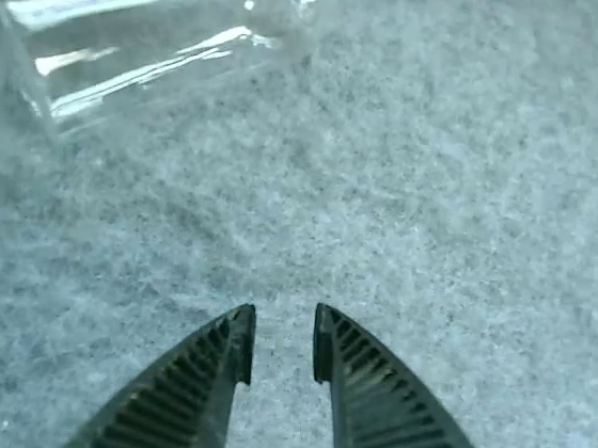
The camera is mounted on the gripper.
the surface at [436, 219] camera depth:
0.18 meters.
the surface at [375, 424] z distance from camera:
0.09 meters.
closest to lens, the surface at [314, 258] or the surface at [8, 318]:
The surface at [8, 318].
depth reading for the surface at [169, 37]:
0.16 meters.
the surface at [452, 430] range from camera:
0.08 meters.
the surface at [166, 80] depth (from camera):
0.16 meters.
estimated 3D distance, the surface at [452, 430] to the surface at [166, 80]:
0.13 meters.
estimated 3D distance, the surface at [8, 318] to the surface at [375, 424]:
0.10 meters.
